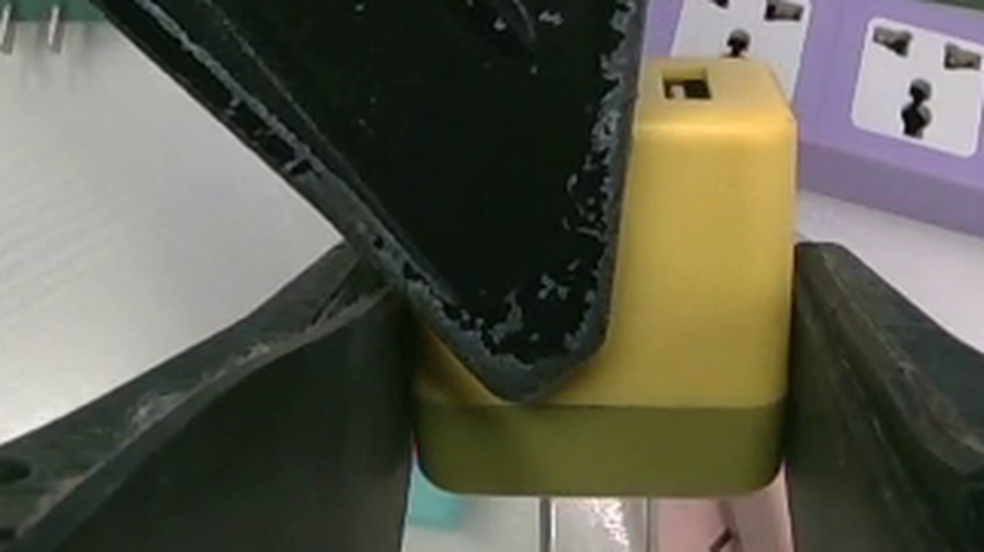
Q1. Would you need to subtract from the pink power strip's x-coordinate to reach the centre's x?
A1. Yes.

Q2. If someone looks at a mirrored copy of this photo, which side, right or left, should they search for the pink power strip?
A2. Left.

